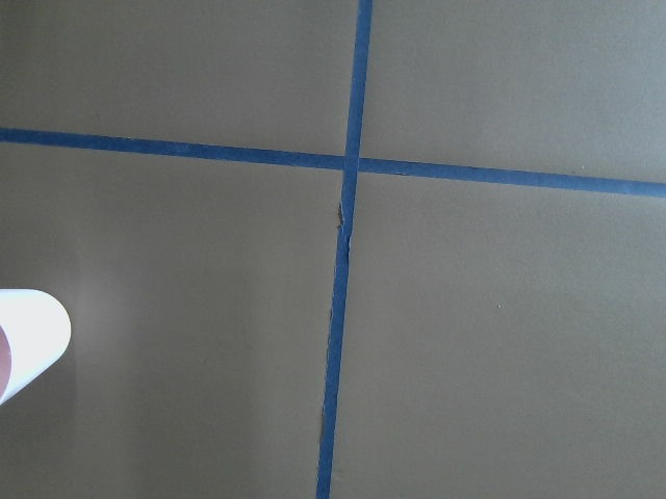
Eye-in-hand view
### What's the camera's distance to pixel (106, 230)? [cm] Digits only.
34.1

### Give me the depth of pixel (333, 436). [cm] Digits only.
35.3

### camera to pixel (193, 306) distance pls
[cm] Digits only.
34.6

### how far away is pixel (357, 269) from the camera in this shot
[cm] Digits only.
34.7

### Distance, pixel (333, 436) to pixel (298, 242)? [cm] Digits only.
14.5

